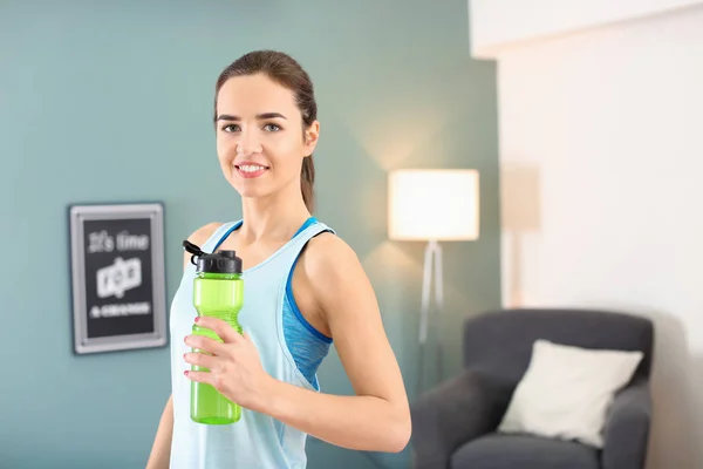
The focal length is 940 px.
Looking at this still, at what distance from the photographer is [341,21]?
176 inches

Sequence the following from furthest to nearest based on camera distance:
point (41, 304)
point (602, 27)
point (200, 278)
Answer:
point (602, 27), point (41, 304), point (200, 278)

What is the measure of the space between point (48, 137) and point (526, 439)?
7.47 feet

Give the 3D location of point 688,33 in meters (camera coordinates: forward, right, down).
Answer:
(4.14, 1.48, -0.89)

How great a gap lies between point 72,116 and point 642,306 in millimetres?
2665

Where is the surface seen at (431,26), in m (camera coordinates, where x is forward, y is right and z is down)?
(4.76, 0.41, -1.05)

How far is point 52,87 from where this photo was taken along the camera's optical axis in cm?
372

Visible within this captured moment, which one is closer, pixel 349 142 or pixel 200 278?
pixel 200 278

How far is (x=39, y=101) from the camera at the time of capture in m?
3.70

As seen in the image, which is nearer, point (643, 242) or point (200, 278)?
point (200, 278)

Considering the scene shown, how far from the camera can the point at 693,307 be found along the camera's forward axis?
4148 millimetres

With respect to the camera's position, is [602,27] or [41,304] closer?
[41,304]

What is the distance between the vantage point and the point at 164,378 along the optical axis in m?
4.01

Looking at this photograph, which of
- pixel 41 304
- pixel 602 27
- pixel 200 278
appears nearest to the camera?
pixel 200 278

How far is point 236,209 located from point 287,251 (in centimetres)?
292

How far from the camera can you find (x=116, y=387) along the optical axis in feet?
12.8

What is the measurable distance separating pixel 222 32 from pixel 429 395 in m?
1.81

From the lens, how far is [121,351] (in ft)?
12.8

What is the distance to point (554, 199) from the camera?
4793 mm

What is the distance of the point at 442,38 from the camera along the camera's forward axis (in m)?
4.80

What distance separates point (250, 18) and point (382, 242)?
1.26 meters

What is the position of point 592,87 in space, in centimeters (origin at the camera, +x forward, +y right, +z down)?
(457, 117, -72)

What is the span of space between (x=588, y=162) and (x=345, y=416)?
12.1 ft
